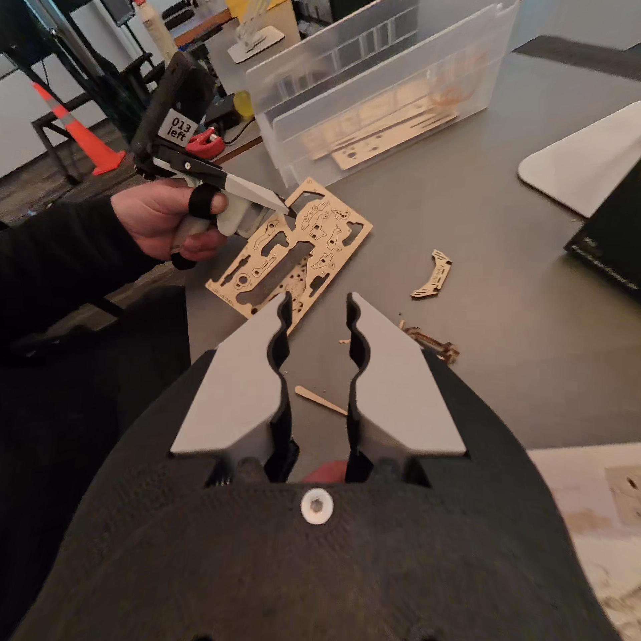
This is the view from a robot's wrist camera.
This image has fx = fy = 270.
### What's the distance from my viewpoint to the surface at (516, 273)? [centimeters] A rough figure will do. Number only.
23

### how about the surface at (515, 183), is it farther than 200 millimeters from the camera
yes

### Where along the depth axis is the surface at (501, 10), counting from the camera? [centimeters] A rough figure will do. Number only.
27

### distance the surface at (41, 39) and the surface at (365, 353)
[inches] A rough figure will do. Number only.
155

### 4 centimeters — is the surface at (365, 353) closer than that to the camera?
no

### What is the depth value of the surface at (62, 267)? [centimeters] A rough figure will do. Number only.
28

